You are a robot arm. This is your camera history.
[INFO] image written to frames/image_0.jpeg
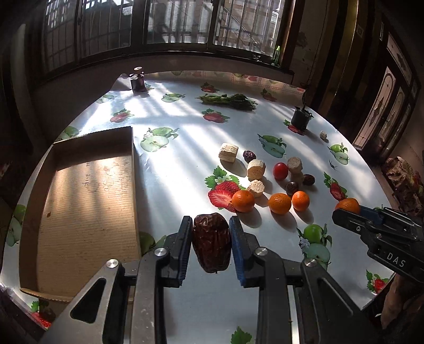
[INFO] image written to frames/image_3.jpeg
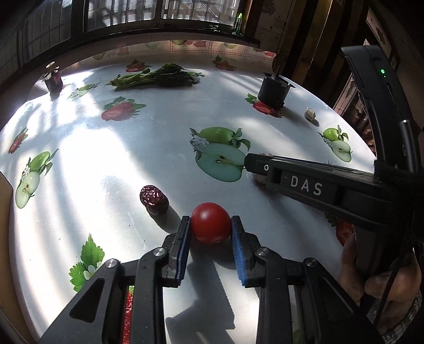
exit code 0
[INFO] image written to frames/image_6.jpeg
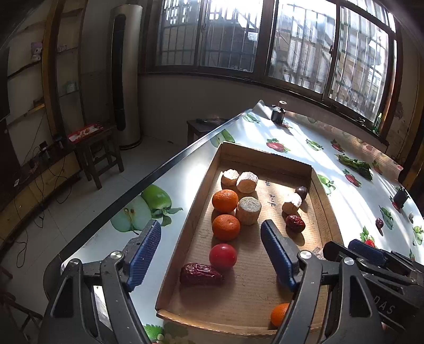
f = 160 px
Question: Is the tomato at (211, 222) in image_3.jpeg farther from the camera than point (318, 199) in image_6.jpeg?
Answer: nope

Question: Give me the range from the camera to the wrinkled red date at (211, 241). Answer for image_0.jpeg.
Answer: 104 millimetres

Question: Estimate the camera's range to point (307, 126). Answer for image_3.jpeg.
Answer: 281 millimetres

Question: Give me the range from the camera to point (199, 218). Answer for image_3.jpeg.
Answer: 109 millimetres

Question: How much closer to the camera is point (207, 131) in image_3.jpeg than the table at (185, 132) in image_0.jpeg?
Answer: 148 millimetres

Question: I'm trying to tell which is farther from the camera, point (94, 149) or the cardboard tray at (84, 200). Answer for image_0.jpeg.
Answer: point (94, 149)

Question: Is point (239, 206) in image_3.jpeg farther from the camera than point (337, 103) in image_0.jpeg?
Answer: nope

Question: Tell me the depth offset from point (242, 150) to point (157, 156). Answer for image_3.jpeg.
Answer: -29 millimetres

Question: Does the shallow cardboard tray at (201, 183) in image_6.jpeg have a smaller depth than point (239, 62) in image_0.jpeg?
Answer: yep

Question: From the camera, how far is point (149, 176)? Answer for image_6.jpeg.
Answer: 269 millimetres

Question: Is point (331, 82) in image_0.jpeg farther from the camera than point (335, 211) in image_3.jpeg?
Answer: yep

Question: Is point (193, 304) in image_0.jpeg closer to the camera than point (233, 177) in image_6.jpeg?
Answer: yep

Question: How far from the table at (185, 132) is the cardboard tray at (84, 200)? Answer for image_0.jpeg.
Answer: 252 millimetres

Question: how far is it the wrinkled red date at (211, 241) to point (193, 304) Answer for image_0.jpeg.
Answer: 106 millimetres

